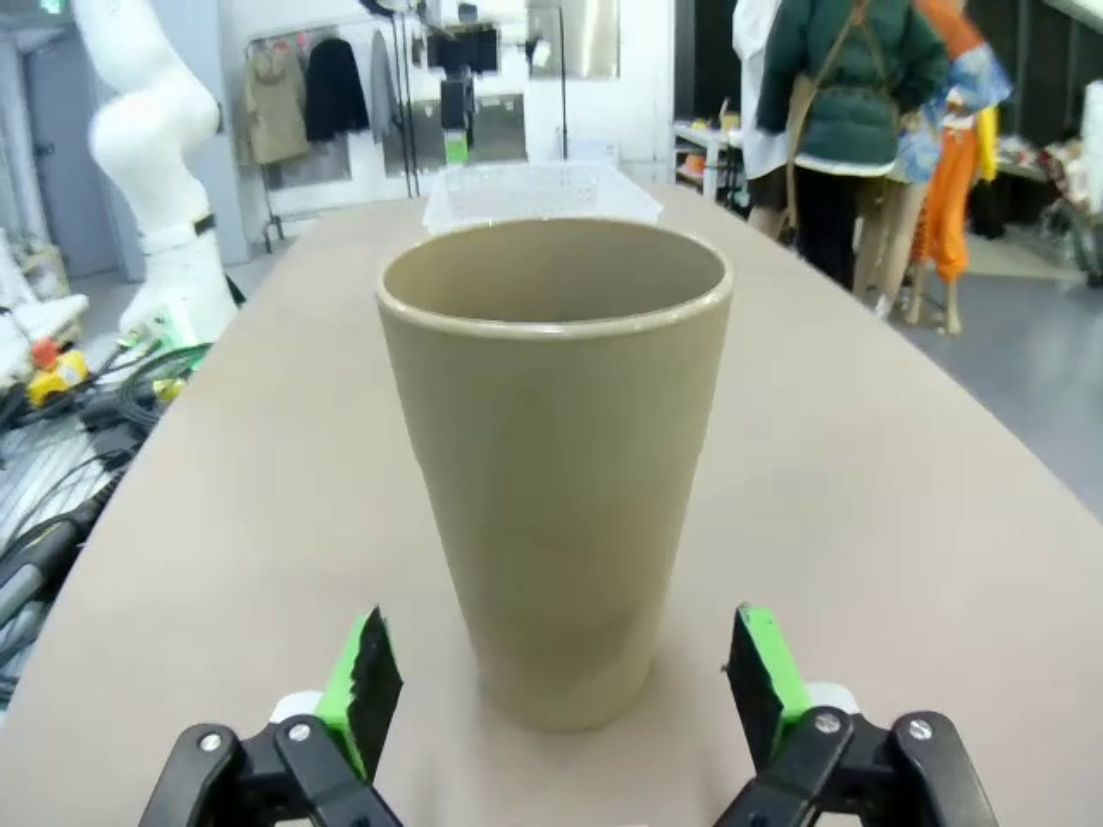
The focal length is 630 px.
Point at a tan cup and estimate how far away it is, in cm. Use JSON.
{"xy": [557, 345], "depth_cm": 11.8}
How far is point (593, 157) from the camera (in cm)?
372.4
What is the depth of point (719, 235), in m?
0.691
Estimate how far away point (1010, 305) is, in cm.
285.2
